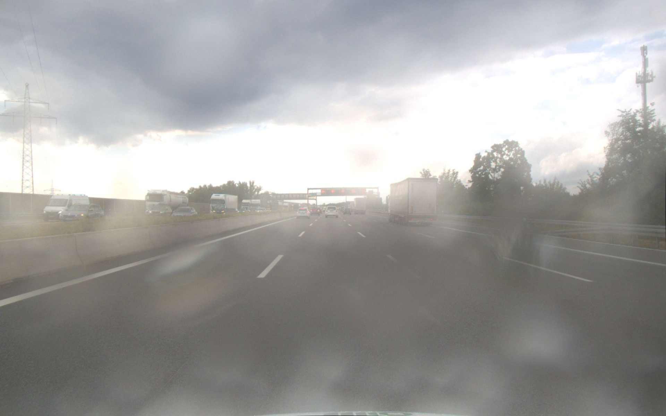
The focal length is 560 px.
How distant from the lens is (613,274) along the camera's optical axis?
13245mm

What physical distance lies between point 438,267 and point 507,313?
628 centimetres

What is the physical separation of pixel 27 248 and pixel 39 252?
536 millimetres

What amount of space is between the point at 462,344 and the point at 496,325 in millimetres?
1224

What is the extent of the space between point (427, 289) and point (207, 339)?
5081mm

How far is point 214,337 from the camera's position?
21.6 feet

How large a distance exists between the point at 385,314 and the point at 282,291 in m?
2.75

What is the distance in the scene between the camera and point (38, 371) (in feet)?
17.2

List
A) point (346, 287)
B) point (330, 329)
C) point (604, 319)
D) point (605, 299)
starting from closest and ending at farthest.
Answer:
point (330, 329), point (604, 319), point (605, 299), point (346, 287)

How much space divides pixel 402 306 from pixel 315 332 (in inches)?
89.9

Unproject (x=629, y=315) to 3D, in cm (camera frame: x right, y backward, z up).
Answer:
(418, -804, -152)

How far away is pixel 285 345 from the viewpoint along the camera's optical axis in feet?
20.4

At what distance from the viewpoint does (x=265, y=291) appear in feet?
33.4

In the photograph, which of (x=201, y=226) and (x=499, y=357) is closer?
(x=499, y=357)

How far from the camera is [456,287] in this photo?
34.9 feet

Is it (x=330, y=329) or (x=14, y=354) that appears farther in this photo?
(x=330, y=329)

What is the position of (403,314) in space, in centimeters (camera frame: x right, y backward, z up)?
(94, -810, -151)

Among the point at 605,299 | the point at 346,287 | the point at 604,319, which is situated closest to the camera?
the point at 604,319

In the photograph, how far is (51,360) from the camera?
562cm

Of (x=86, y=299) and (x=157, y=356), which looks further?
(x=86, y=299)

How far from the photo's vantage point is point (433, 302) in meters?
9.00

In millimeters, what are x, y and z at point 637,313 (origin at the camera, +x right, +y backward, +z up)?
(4386, -8224, -1525)

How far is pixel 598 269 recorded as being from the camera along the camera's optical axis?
14.3 meters
